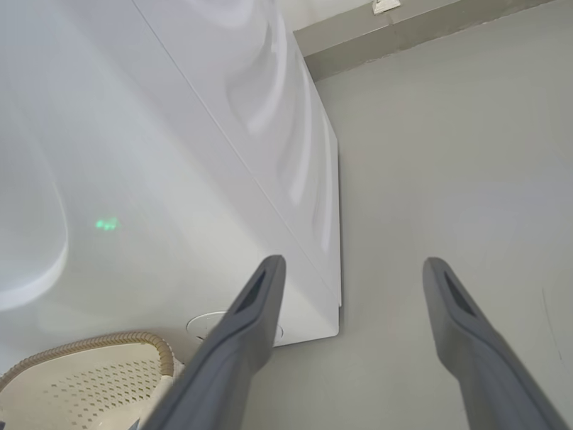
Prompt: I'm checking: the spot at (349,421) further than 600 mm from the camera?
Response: No

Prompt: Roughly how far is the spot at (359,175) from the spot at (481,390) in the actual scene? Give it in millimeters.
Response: 469 mm

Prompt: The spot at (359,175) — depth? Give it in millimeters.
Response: 516 mm

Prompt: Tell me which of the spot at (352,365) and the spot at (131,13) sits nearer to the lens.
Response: The spot at (131,13)

